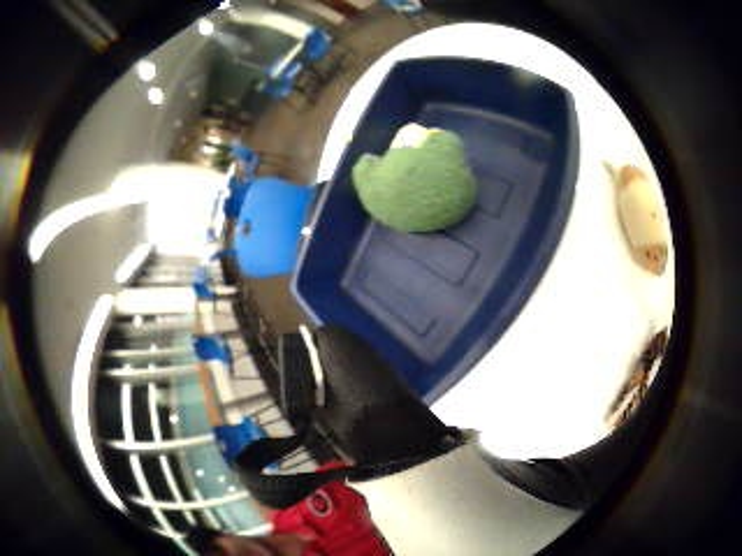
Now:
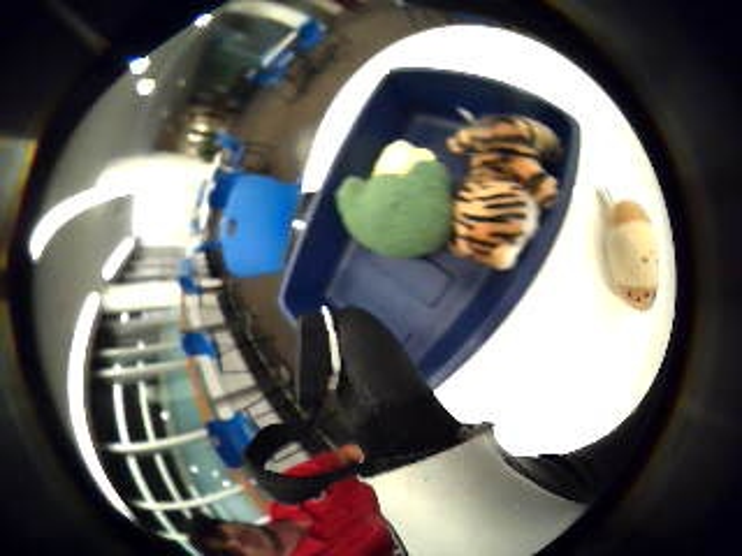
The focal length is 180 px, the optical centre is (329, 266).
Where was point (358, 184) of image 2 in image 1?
[373, 160]
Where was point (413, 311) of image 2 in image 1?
[437, 293]
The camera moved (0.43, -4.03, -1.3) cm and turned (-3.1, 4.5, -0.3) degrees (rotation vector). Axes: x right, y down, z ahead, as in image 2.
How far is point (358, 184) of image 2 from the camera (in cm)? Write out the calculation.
In image 1: (373, 160)
Lens distortion: too large to triangulate
Depth by eye ≈ 21.8 cm
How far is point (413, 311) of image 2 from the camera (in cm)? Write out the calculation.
In image 1: (437, 293)
Lens distortion: too large to triangulate
Depth by eye ≈ 23.5 cm
